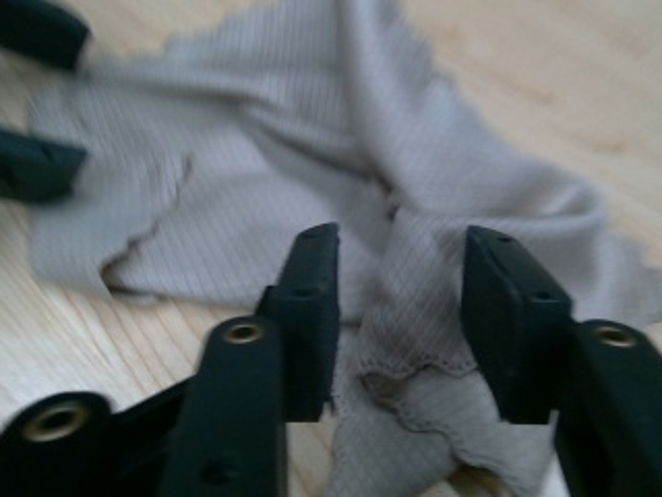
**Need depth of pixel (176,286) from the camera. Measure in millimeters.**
Approx. 128 millimeters.

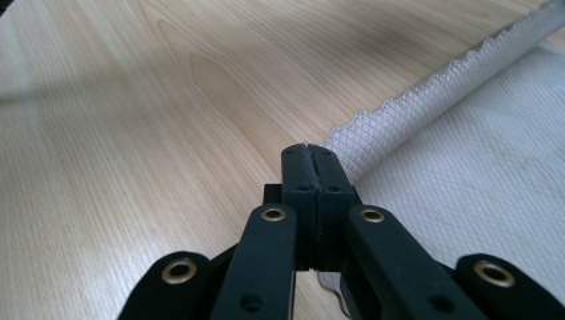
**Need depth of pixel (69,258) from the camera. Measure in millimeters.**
Approx. 128 millimeters.

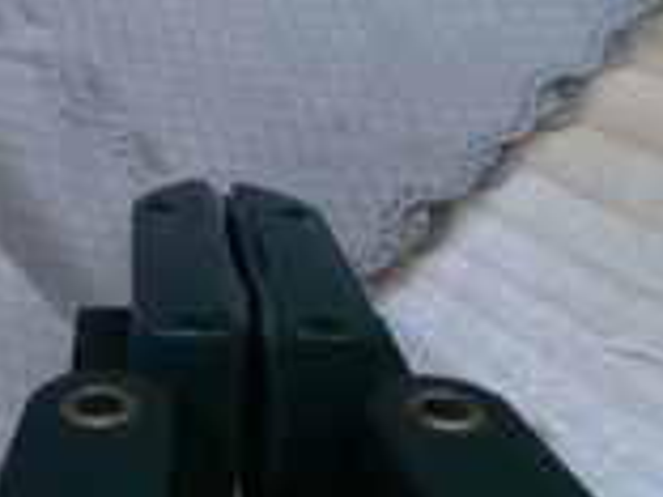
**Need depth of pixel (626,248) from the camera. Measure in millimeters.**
Approx. 129 millimeters.

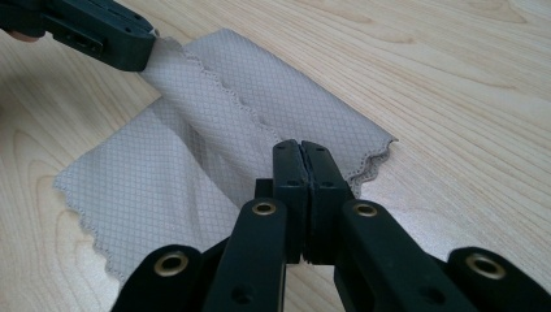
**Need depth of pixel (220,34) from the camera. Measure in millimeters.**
Approx. 179 millimeters.

